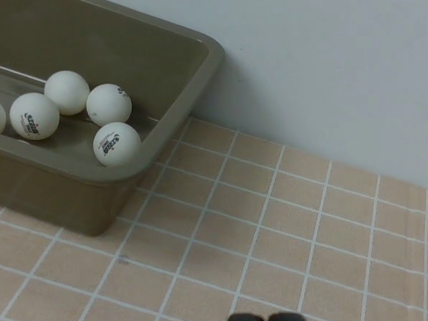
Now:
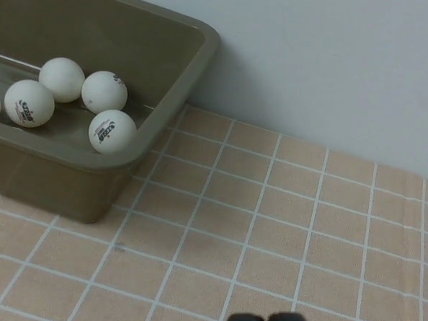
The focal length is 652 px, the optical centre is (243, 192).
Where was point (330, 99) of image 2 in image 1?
[333, 112]
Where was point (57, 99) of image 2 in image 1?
[62, 112]
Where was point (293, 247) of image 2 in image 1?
[297, 259]
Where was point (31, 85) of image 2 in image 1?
[36, 98]
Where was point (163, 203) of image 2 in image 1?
[167, 215]
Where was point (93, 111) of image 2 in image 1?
[97, 123]
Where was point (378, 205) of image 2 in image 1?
[382, 217]
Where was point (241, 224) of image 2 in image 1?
[244, 236]
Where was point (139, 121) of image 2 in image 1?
[144, 133]
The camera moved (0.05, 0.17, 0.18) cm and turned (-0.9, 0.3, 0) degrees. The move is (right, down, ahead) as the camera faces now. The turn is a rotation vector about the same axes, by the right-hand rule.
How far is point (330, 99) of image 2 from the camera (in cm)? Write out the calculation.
Same point in image 1: (333, 112)
Lens distortion: small
With the camera's turn undone = (333, 112) rotated by (0.9, -0.3, 0) degrees = (330, 102)
Shift in y = 102 - 99 = 3 px, too small to triangulate
Depth ~ 60.4 cm
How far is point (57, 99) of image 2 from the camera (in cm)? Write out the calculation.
Same point in image 1: (62, 112)
Lens distortion: small
With the camera's turn undone = (62, 112) rotated by (0.9, -0.3, 0) degrees = (58, 101)
Shift in y = 101 - 99 = 2 px, too small to triangulate
Depth ~ 58.7 cm
